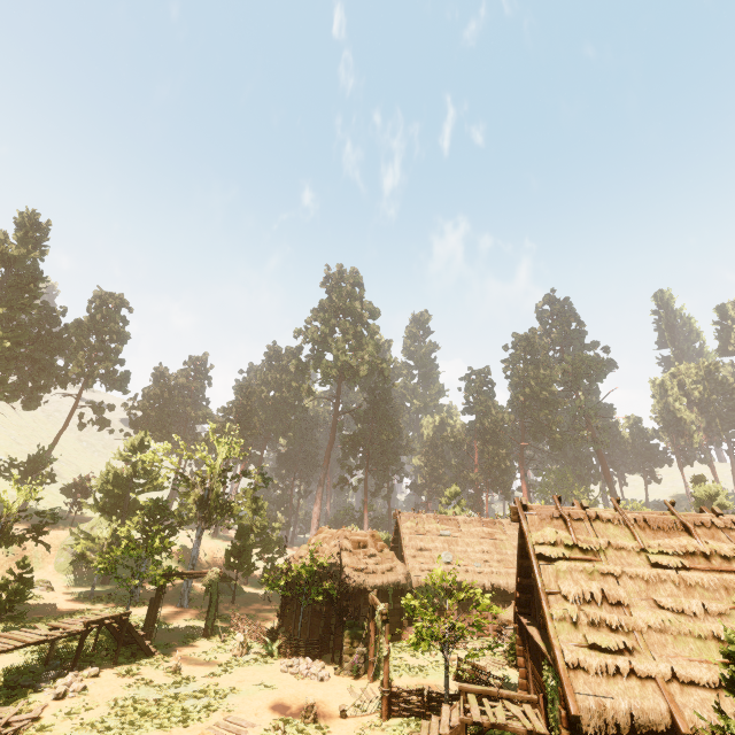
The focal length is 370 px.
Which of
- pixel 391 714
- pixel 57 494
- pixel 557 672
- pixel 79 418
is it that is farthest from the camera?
pixel 57 494

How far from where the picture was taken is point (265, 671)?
58.4 feet

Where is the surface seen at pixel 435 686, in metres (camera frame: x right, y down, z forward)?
(3.25, 15.18, 17.50)

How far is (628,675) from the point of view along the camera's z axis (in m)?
8.73

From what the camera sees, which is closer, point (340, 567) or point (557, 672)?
point (557, 672)

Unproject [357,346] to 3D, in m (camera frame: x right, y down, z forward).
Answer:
(-1.82, -3.97, 68.69)

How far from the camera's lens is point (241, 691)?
612 inches

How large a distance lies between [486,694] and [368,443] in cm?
5669

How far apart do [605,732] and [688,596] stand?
4.42 metres

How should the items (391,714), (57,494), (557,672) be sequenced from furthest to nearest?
1. (57,494)
2. (391,714)
3. (557,672)

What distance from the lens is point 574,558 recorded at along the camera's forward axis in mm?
11688

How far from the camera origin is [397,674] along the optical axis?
18156 millimetres

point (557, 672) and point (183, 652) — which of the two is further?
point (183, 652)

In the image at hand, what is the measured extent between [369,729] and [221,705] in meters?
5.81

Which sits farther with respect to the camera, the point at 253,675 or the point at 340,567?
the point at 340,567

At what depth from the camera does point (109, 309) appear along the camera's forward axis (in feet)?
173

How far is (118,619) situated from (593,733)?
19064 millimetres

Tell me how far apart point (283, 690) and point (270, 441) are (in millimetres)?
64996

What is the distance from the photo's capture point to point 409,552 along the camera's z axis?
2792 centimetres

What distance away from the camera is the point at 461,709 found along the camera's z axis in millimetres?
10430

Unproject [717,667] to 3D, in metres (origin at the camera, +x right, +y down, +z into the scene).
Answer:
(8.19, 7.04, 8.61)

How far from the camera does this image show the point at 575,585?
10.7m

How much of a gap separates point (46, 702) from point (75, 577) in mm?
27776
